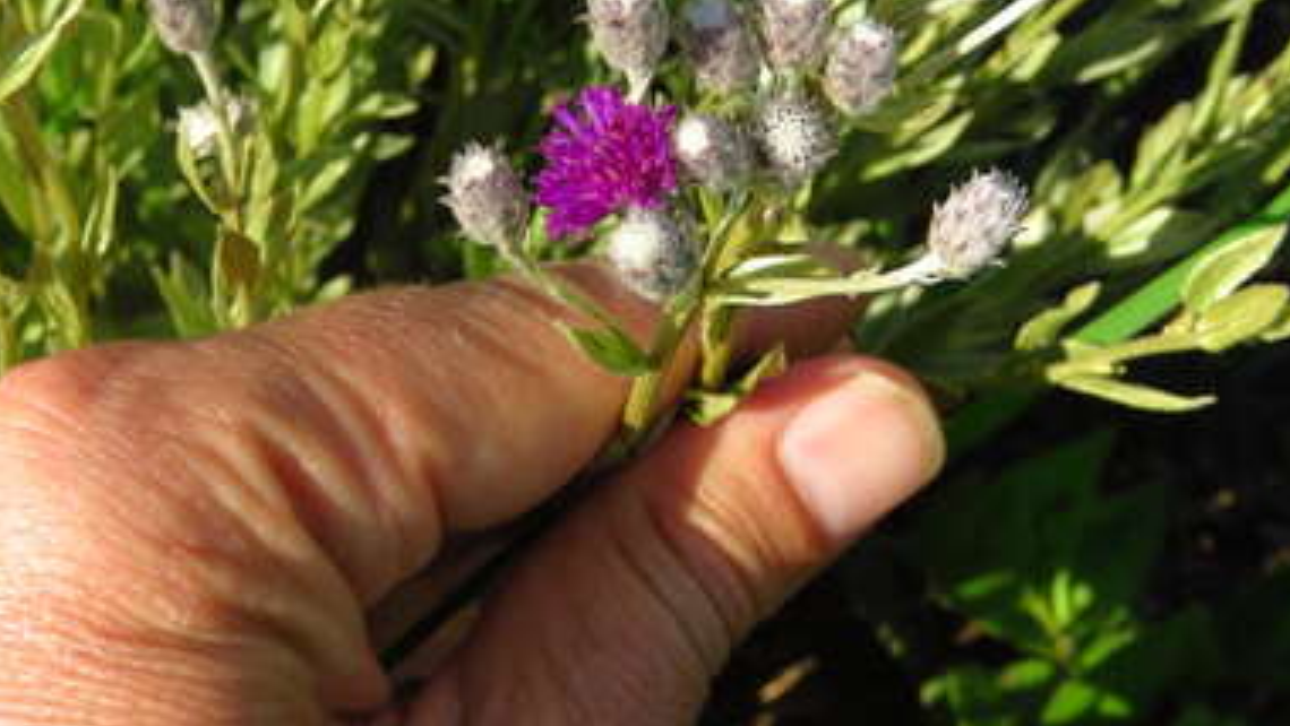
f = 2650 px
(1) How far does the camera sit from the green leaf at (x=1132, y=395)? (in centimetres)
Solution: 30.3
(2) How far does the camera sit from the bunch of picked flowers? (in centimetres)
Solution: 28.0
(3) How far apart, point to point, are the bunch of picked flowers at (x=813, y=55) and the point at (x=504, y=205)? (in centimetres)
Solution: 4.0
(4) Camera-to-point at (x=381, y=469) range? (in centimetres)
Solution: 32.4
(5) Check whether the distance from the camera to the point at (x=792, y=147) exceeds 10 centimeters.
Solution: Yes
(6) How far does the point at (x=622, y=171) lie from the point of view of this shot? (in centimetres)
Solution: 28.6
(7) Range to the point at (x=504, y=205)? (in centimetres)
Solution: 29.7
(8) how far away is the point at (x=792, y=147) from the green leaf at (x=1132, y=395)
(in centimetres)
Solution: 5.6
